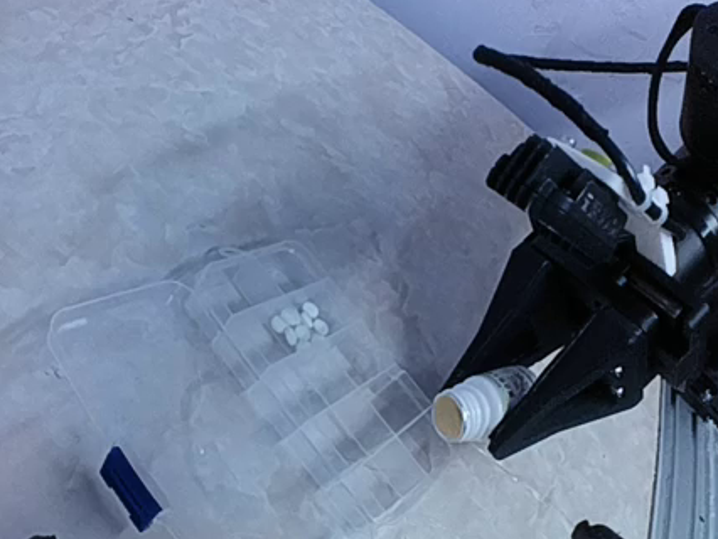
* **depth excess of the spot at pixel (440, 162) over the spot at pixel (329, 236) (inches):** 4.9
* **farther item, the spot at pixel (427, 144) vs the spot at pixel (29, 69):** spot at pixel (427, 144)
* **distance from camera to the spot at pixel (349, 245) (inches):** 13.0
* **the spot at pixel (302, 521) compared to the spot at pixel (140, 492), nearer:** spot at pixel (140, 492)
* **direct distance the spot at pixel (29, 69)–the spot at pixel (427, 144) (inches):** 11.6
* **3D dist the spot at pixel (140, 492) to the spot at pixel (329, 236) (inches):** 7.3
